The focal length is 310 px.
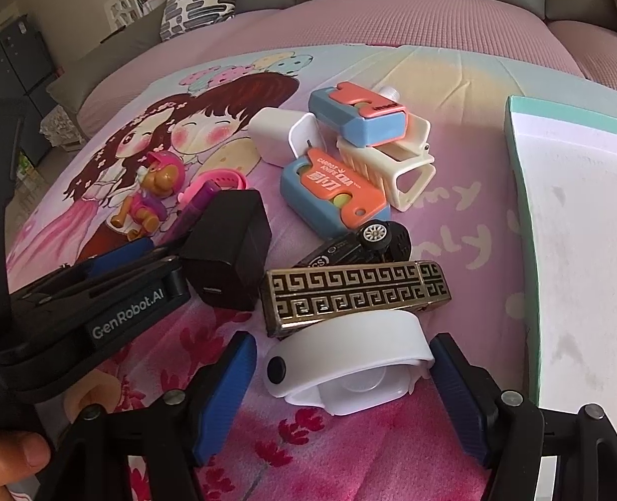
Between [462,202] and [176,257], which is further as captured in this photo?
[462,202]

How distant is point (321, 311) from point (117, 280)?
7.9 centimetres

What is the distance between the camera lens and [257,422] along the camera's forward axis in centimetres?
11.9

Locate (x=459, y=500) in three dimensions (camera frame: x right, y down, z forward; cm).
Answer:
(5.4, 9.6, 7.7)

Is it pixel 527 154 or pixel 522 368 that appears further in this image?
pixel 527 154

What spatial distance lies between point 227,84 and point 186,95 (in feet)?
0.208

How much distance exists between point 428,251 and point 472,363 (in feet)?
0.201

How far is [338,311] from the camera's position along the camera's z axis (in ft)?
0.335

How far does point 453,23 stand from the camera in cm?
35.0

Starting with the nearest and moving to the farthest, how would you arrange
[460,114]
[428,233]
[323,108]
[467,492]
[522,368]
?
[467,492] → [522,368] → [428,233] → [323,108] → [460,114]

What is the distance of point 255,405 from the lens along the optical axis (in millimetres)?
124

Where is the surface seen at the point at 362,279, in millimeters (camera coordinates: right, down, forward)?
(20, 11, 112)

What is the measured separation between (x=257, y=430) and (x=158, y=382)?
0.063 m

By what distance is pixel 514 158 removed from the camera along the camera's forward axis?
0.139 meters

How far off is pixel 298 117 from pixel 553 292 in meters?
0.174

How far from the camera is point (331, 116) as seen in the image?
0.169m

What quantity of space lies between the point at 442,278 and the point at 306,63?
0.304 m

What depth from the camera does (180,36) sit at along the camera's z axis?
34.00 inches

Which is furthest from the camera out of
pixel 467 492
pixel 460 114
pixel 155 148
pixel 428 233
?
pixel 155 148

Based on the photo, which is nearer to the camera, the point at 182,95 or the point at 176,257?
the point at 176,257

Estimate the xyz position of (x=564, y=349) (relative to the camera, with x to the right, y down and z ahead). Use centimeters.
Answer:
(11.0, 4.4, 9.5)

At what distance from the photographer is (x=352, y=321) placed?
0.095 metres

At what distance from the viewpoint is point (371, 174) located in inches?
6.40
